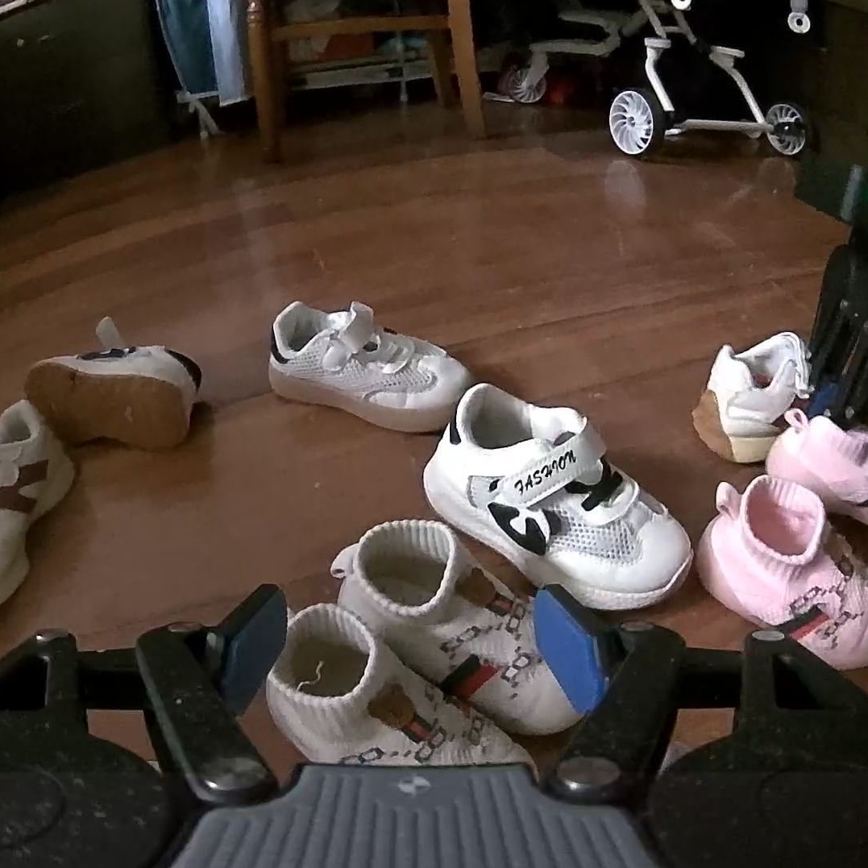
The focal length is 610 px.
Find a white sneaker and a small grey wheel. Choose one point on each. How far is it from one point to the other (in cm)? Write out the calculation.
White sneaker: pixel (521, 476), depth ≈ 30.1 cm
Small grey wheel: pixel (638, 123), depth ≈ 85.6 cm
Difference in the image plane ≈ 63.6 cm
Depth difference = 85.6 − 30.1 = 55.5 cm
Total distance = √(difference in the image plane² + depth difference²) = √(63.6² + 55.5²) = 84.4 cm
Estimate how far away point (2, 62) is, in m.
0.92
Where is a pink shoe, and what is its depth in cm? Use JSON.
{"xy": [772, 560], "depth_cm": 25.8}
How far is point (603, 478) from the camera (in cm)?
30.4
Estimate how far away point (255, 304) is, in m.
0.57
